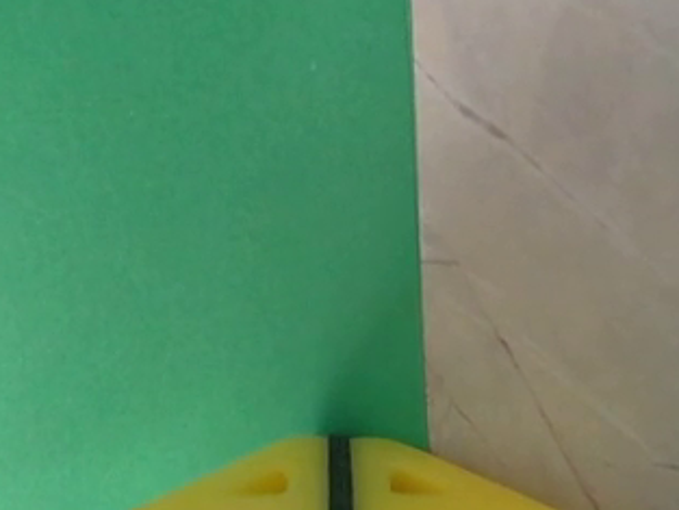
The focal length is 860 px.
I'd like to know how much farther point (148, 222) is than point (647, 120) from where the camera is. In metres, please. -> 0.027
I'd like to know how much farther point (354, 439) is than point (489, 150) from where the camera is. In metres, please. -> 0.020
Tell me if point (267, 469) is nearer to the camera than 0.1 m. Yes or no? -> Yes
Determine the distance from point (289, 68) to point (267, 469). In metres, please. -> 0.038
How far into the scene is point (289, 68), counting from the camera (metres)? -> 0.075
